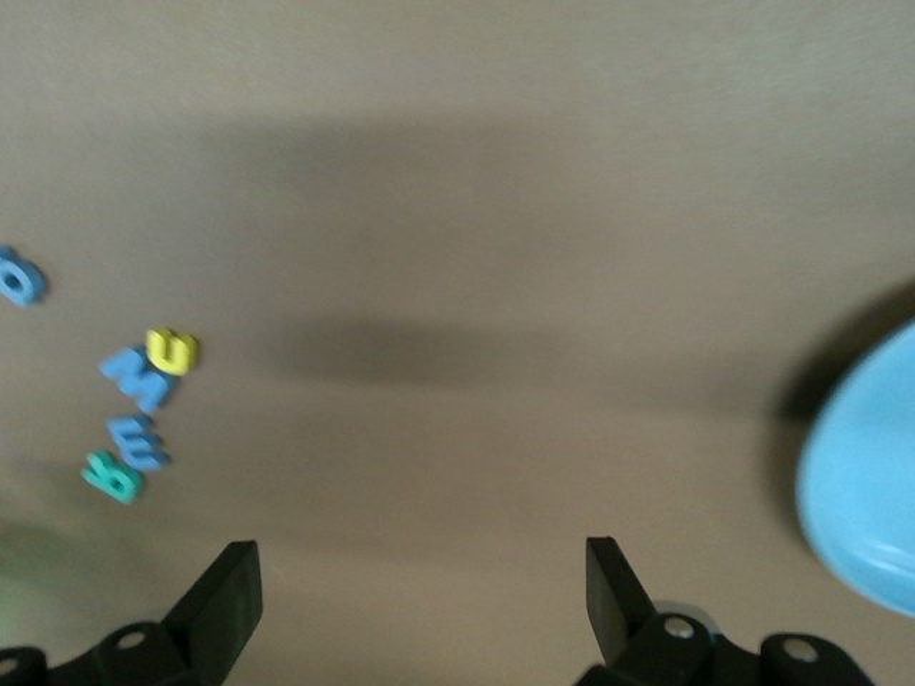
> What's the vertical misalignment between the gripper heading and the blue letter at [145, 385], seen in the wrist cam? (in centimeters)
Roughly 1.6 cm up.
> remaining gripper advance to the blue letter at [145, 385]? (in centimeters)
About 17.2 cm along the axis.
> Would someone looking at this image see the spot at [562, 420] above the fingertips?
Yes.
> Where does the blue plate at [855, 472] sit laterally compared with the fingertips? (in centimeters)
Probably 21.1 cm right.
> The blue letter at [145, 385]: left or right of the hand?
The answer is left.
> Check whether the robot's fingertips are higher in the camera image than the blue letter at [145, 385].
No.
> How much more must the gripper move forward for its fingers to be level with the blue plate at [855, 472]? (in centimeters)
Estimated 10.9 cm.
